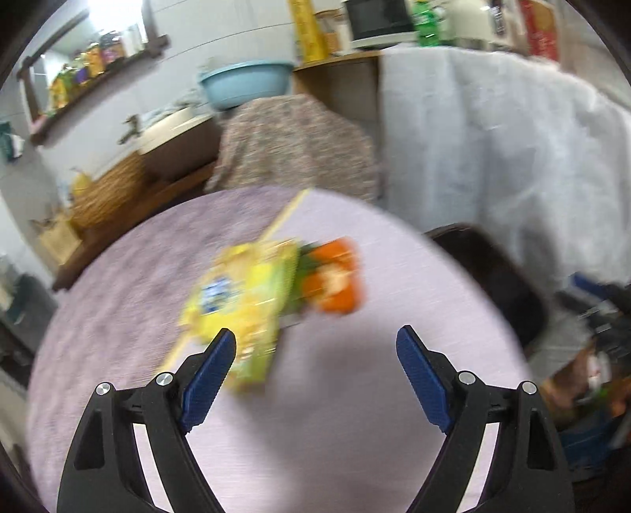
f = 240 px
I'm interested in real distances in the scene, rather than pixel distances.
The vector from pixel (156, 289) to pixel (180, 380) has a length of 0.252 m.
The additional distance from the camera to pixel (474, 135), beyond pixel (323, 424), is 0.245 m.
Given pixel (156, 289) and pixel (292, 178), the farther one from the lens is pixel (292, 178).
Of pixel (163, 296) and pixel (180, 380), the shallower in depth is pixel (180, 380).
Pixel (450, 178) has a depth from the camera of 0.499 m.
